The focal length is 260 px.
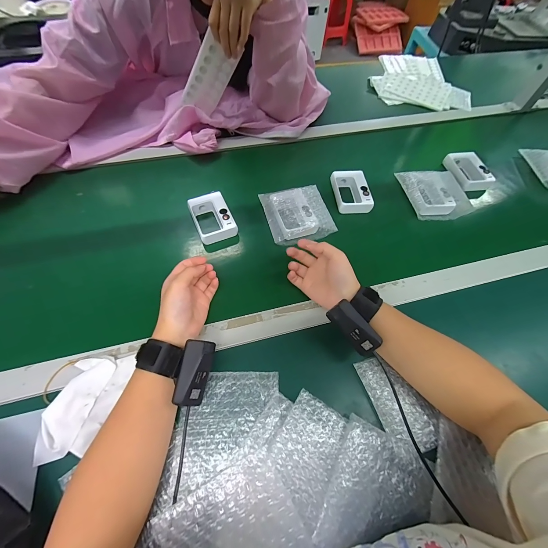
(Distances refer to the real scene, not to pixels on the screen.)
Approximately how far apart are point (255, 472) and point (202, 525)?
0.064 m

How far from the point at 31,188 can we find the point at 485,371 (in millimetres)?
779

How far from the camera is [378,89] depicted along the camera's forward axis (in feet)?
2.311

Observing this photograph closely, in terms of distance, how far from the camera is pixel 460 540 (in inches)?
8.57

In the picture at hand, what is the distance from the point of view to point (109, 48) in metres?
0.512

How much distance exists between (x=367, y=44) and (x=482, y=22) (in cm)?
156.3

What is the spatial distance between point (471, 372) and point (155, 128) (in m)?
0.693

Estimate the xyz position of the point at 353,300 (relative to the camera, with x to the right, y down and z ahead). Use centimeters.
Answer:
(10.7, 3.6, 34.4)

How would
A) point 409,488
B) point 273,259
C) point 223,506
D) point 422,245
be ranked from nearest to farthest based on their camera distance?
point 223,506 → point 409,488 → point 273,259 → point 422,245

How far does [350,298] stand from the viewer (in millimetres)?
350

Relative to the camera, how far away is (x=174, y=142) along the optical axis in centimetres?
57.1

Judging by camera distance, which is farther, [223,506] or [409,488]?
[409,488]

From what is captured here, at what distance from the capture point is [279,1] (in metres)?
0.454

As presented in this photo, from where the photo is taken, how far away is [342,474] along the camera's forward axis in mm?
278

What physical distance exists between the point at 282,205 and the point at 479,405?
38.7 centimetres

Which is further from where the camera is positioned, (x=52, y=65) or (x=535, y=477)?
(x=52, y=65)

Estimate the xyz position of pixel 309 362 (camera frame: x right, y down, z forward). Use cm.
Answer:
(5.2, 12.7, 37.1)

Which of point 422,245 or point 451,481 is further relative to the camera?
point 422,245

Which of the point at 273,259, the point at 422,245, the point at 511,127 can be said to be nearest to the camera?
the point at 273,259

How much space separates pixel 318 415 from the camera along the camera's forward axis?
12.13 inches

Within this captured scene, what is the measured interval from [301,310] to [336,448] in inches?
7.00

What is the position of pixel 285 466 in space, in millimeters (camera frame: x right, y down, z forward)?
(13, 209, 279)

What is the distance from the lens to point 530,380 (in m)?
0.360
